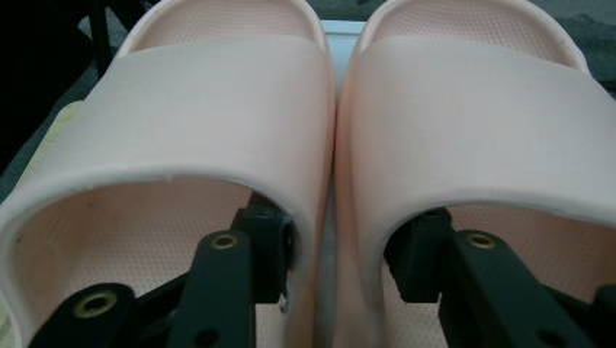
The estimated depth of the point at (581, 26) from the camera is 1217 millimetres.
